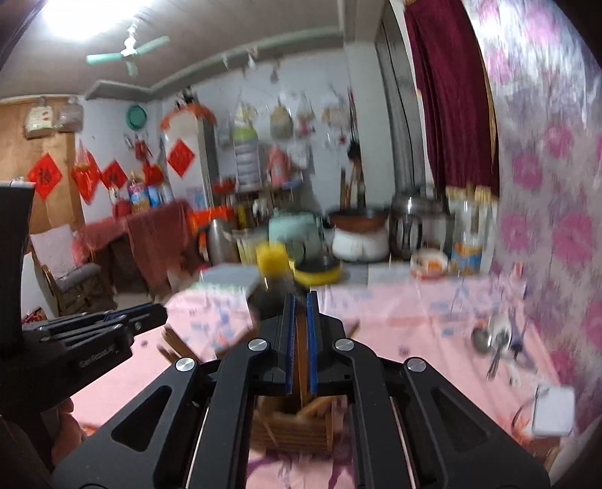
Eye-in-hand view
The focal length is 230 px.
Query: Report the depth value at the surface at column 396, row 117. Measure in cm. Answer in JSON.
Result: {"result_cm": 184.7}
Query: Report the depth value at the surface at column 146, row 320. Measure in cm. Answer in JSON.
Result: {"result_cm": 13.4}
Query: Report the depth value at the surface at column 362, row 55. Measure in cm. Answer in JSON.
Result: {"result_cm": 167.6}
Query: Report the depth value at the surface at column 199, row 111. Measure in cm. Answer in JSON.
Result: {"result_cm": 205.0}
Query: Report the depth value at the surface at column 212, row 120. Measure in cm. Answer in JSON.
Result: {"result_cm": 227.5}
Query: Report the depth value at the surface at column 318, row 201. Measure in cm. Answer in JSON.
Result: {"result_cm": 244.0}
